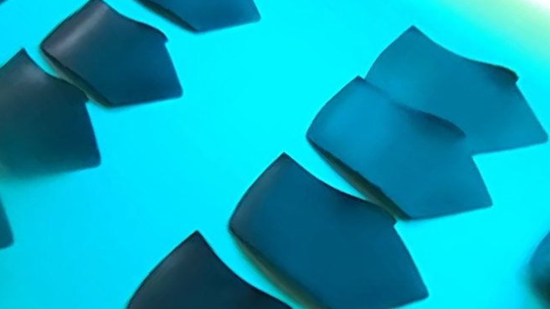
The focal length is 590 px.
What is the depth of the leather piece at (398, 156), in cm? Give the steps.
Endpoints: (341, 88), (489, 206)
Actual size ≈ 13.8 cm
Size in pixels = √((489 − 341)² + (206 − 88)²) = 189 px
Distance from the camera = focal length × actual size ÷ size in pixels = 590 × 13.8 ÷ 189 = 43.1 cm
